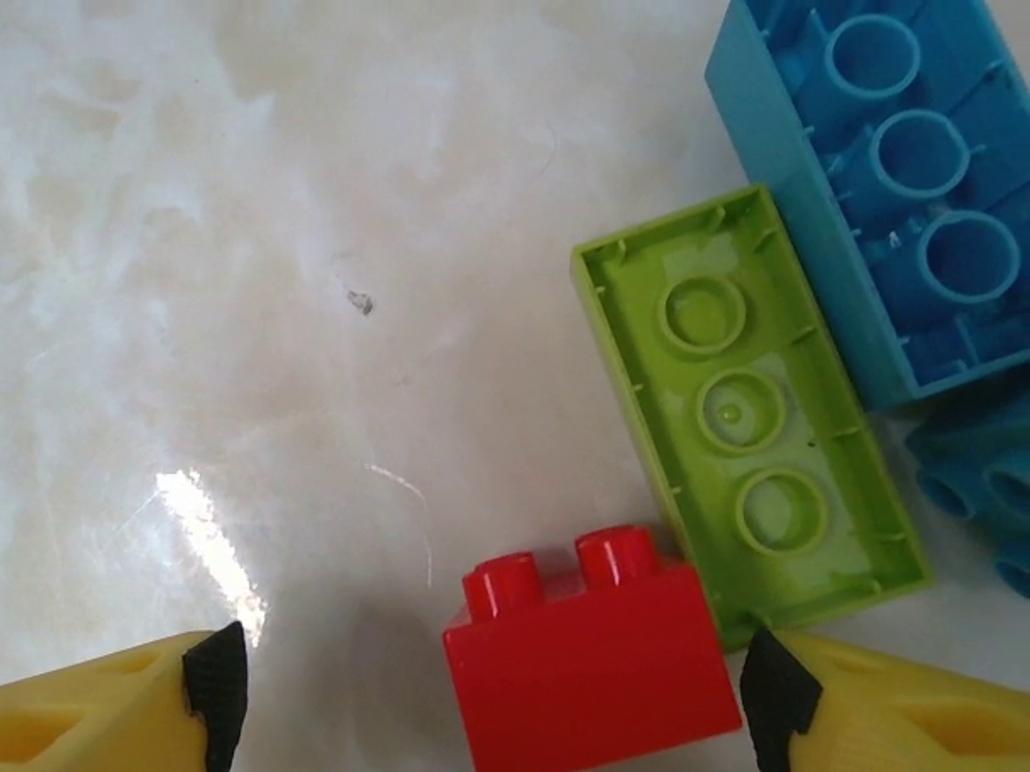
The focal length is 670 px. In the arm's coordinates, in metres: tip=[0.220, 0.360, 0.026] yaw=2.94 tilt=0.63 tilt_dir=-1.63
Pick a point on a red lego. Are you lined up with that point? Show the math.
Red lego: pixel (590, 686)
Going straight down, the gripper lands at: (492, 665)
Error right in the picture ≈ 0.013 m
Error up in the picture ≈ 0.001 m
Picture right, in the arm's axes = (cos(yaw), sin(yaw)) = (cos(2.94), sin(2.94)) = (-0.980, 0.200)
Picture up, in the arm's axes = (-sin(yaw), cos(yaw)) = (-0.200, -0.980)
Move = error right * picture right + error up * picture up = 0.013 * (-0.980, 0.200) + 0.001 * (-0.200, -0.980) = (-0.013, 0.002) m
Goal = tip + move = (0.220, 0.360) + (-0.013, 0.002) = (0.207, 0.362) m
Distance to move = sqrt((-0.013)^2 + 0.002^2) = 0.013 m
Lined up (within 0.02 m)? 0.013 < 0.02, so yes
